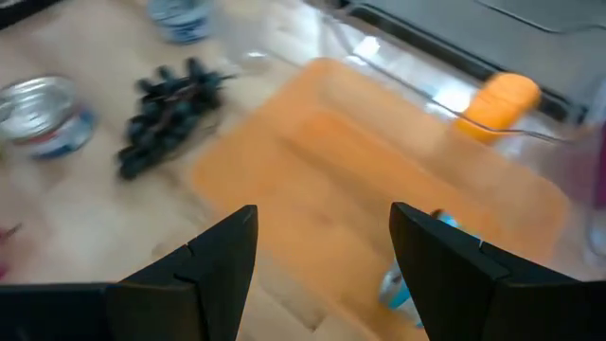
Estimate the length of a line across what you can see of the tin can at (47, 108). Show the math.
True size ≈ 8.6 cm
Edge pixels: (47, 76), (47, 157)
Size in the image = 157 - 76 = 81 px
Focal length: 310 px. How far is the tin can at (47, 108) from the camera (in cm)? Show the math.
Depth = focal length × true size / size in the image = 310 × 8.6 / 81 = 32.9 cm
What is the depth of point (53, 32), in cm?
42.6
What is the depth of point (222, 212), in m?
0.299
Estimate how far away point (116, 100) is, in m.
0.368
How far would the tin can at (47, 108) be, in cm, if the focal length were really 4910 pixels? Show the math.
Depth = focal length × true size / size in the image = 4910 × 8.6 / 81 = 521.3 cm
